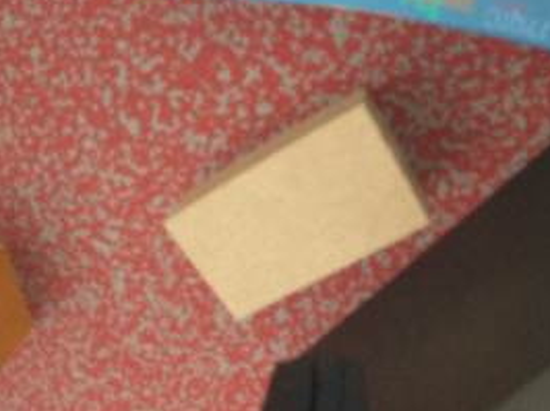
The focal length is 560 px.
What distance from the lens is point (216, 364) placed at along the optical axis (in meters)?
0.202

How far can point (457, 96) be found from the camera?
6.00 inches

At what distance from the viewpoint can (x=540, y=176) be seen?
0.469 feet

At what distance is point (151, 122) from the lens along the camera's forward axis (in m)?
0.169

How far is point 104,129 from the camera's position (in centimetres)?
17.2

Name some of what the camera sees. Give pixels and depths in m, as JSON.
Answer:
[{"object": "box", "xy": [300, 207], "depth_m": 0.145}]
